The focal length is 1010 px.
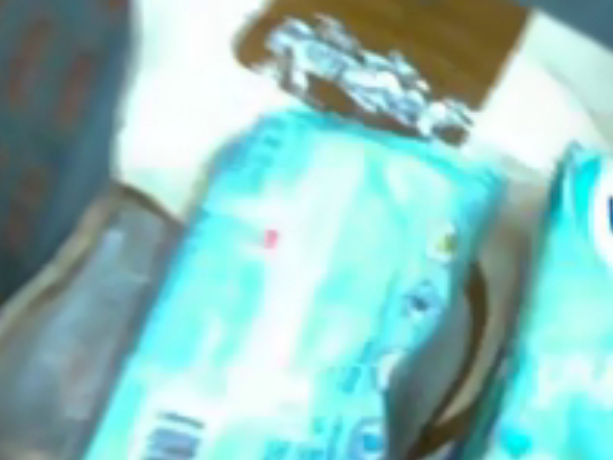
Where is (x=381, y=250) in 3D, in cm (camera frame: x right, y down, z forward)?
(2.0, 0.5, 26.0)

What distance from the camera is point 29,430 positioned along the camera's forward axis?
27.5cm

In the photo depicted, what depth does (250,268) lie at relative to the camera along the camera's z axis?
0.26 meters

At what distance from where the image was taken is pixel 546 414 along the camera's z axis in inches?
7.19

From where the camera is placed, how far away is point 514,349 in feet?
0.63

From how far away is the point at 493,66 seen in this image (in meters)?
0.29

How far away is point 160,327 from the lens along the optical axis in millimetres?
262

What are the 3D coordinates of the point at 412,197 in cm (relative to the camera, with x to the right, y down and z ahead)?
(2.8, -0.8, 26.2)

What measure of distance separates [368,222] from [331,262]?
0.01 meters

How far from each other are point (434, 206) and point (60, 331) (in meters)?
0.10

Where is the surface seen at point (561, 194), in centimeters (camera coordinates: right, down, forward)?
(5.1, -0.7, 19.6)

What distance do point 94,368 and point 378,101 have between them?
4.05 inches

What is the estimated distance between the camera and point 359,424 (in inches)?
9.95

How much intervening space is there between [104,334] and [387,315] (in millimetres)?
73

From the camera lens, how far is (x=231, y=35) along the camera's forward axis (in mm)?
296

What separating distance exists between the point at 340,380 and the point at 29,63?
0.12 metres

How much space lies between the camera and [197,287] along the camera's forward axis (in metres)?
0.26

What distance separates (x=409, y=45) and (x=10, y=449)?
15.1 cm
